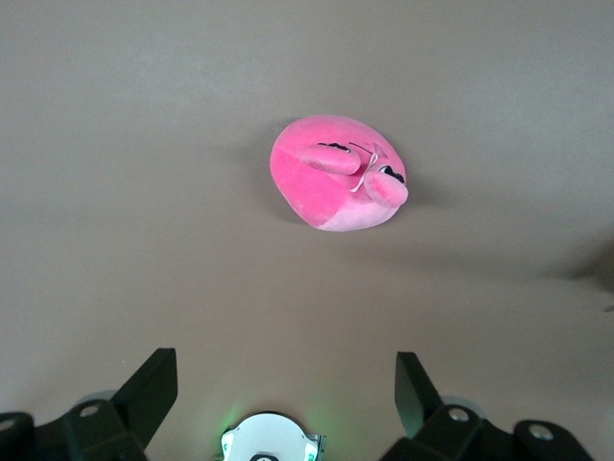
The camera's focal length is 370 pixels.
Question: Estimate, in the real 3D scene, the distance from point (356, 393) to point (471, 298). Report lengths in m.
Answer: About 0.263 m

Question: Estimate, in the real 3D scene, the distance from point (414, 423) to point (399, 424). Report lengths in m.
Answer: About 0.638 m

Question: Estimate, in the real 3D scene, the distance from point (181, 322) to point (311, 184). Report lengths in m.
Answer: About 0.368 m

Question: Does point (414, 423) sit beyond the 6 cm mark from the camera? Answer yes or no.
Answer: Yes

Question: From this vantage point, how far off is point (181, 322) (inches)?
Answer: About 25.3 in

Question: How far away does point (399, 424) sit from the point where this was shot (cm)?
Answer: About 67.9 cm

